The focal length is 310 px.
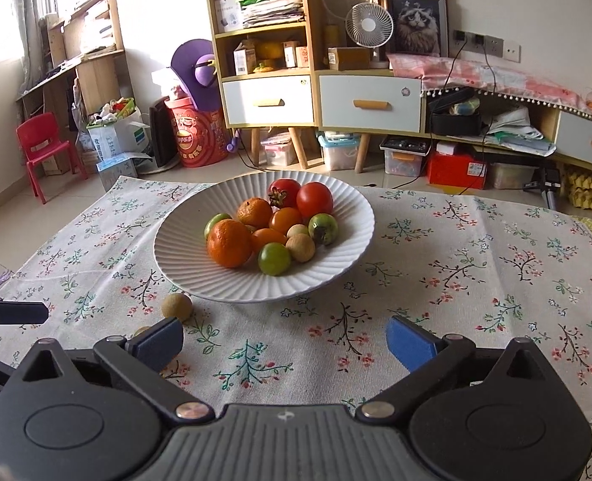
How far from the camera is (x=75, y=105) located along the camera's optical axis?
1290 mm

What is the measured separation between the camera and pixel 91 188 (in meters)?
1.39

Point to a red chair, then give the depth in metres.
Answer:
(44,144), 1.448 metres

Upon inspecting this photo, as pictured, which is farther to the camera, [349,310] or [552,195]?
[552,195]

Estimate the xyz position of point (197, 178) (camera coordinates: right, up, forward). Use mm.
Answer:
(-425, 269, 1295)

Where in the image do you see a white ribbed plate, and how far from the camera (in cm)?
(186, 254), 27.9 cm

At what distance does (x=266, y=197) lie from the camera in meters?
0.36

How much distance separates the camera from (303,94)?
1.04 metres

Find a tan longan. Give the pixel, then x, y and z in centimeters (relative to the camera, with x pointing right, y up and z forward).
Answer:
(177, 306), at (-9.7, -5.4, 24.0)

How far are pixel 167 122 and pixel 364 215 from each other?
131.8cm

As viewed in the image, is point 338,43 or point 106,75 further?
point 106,75

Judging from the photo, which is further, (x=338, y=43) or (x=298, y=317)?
(x=338, y=43)

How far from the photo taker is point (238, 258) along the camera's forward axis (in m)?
0.27

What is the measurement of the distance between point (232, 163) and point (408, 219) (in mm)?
1160

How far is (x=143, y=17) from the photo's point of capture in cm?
121.8

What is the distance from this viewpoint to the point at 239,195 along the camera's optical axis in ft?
1.17

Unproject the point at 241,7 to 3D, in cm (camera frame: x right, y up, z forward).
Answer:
(-18.8, 84.7, 90.2)

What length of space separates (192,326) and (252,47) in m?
1.16

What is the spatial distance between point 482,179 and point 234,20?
108.5 cm

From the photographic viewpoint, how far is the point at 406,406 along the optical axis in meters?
0.05
